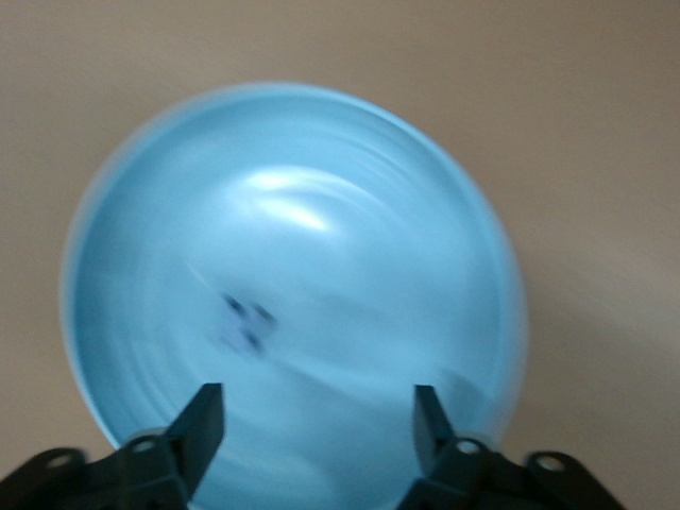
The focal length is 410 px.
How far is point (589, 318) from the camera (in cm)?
18.5
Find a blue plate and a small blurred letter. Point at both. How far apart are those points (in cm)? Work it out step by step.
Blue plate: at (319, 159), depth: about 18.1 cm
Small blurred letter: at (244, 324), depth: about 19.7 cm
Offset across the image: about 8.3 cm
Depth offset = 19.7 - 18.1 = 1.6 cm
Total distance = sqrt(offset across the image^2 + depth offset^2) = sqrt(8.3^2 + 1.6^2) = 8.5 cm
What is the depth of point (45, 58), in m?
0.203
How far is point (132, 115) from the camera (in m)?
0.201
